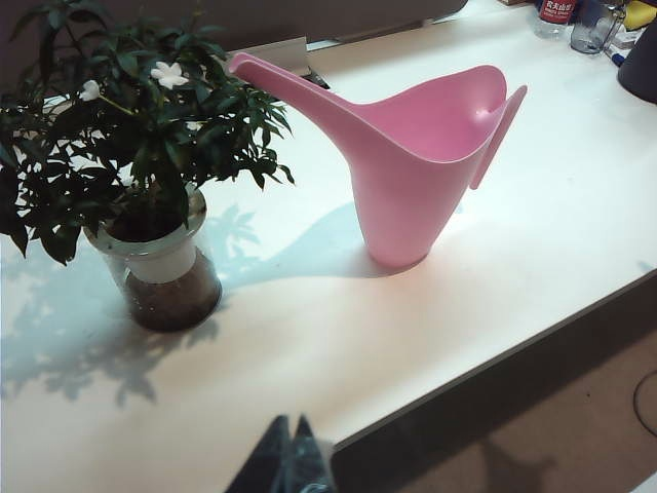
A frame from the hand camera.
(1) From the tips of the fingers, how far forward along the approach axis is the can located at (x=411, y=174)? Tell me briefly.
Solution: Looks like 35.2 cm.
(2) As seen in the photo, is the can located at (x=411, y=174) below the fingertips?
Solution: No.
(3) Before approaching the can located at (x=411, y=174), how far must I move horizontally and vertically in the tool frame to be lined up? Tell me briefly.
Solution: Shift 7.5 cm to the right and 7.2 cm down.
